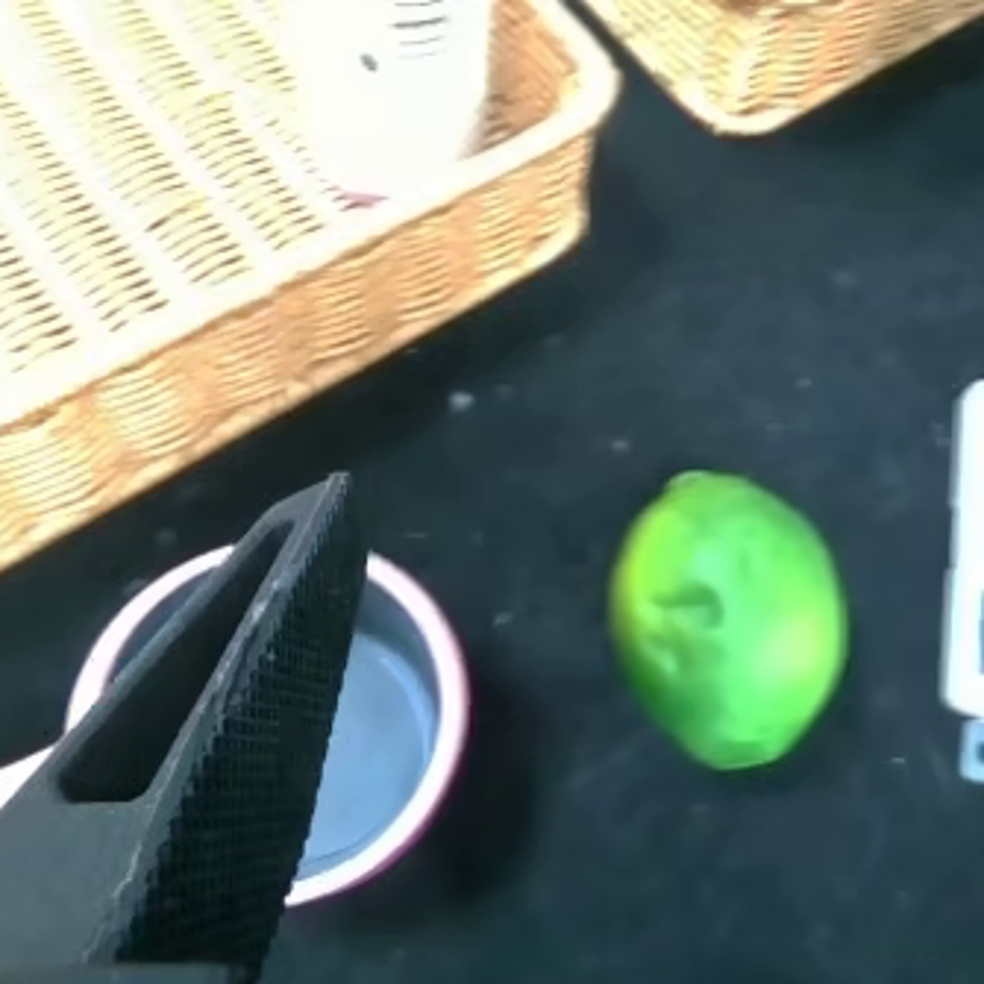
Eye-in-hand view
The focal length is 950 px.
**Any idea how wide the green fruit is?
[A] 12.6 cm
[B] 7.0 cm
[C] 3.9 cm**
[B] 7.0 cm

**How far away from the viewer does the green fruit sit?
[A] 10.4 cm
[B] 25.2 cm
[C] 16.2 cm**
[B] 25.2 cm

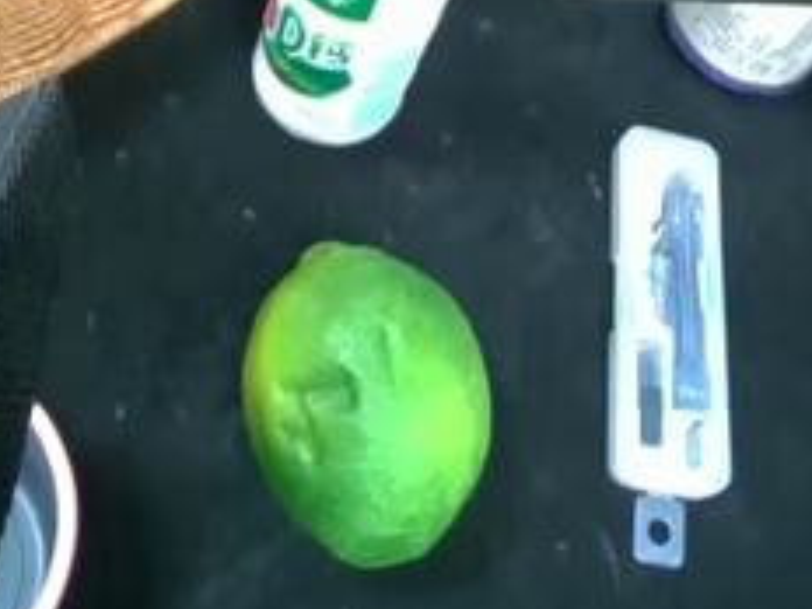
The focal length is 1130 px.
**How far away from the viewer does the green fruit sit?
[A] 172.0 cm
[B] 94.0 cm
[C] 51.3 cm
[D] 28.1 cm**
[D] 28.1 cm

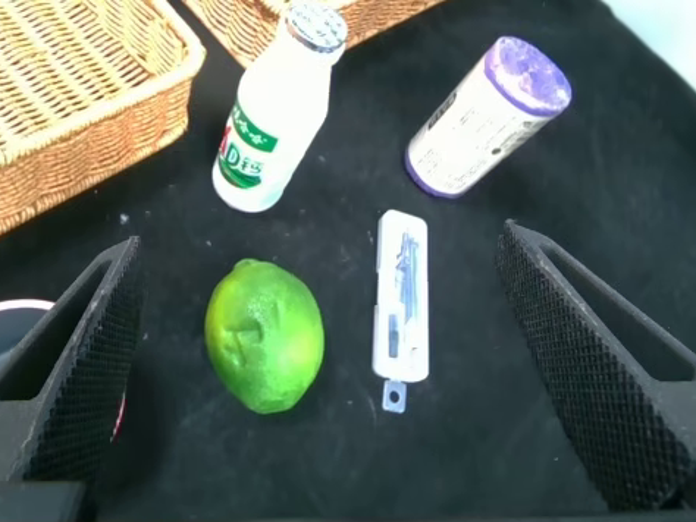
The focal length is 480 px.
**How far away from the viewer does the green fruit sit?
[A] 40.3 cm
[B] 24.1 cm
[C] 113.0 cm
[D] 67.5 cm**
[B] 24.1 cm

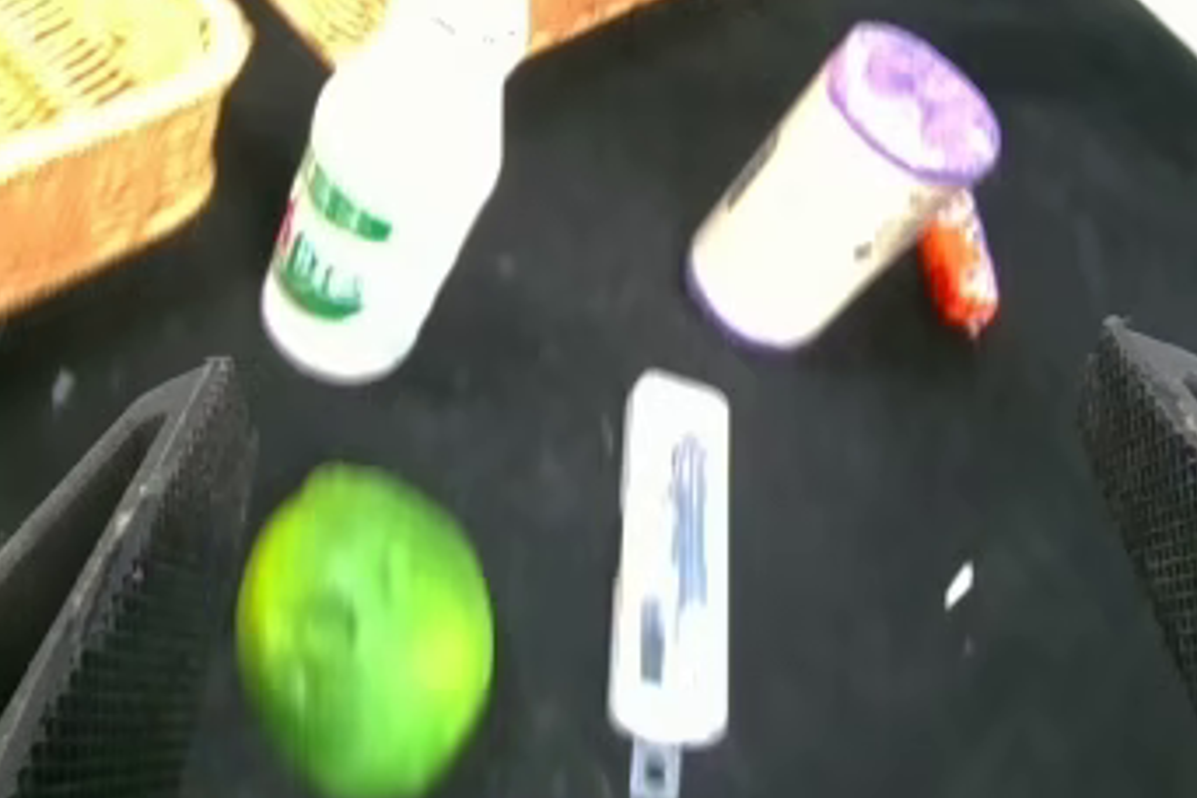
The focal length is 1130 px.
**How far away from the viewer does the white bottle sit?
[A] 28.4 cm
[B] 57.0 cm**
[A] 28.4 cm

